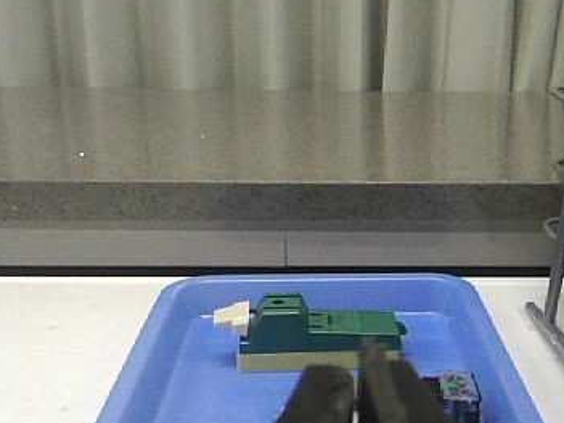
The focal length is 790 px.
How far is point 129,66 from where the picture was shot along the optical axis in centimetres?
137.3

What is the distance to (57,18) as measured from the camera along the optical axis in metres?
1.37

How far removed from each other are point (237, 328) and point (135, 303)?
17.3 cm

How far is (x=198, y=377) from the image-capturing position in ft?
1.88

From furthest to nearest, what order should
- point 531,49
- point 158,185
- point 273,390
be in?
point 531,49
point 158,185
point 273,390

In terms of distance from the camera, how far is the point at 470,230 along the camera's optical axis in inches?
29.32

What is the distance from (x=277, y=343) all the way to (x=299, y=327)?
20mm

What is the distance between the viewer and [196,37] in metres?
1.31

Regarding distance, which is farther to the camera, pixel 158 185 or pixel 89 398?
pixel 158 185

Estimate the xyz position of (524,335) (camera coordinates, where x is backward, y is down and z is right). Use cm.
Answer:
(-62.9, 10.1, 19.8)

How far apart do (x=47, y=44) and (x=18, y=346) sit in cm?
85.5

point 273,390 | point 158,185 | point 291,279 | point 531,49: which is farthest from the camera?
point 531,49

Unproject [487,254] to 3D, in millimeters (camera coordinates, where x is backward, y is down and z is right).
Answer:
(-754, 42, 201)

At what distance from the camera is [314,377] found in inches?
4.56

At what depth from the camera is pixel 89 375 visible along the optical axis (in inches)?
23.35

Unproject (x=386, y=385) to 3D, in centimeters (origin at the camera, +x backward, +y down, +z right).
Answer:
(-10.8, 2.4, 1.4)

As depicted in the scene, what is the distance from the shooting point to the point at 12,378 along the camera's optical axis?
0.59 metres

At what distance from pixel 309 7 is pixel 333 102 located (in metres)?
0.21

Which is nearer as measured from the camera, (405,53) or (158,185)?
(158,185)

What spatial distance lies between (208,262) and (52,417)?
0.27 meters

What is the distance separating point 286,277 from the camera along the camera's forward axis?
681 mm

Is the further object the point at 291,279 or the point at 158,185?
the point at 158,185

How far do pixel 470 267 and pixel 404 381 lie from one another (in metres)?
0.67
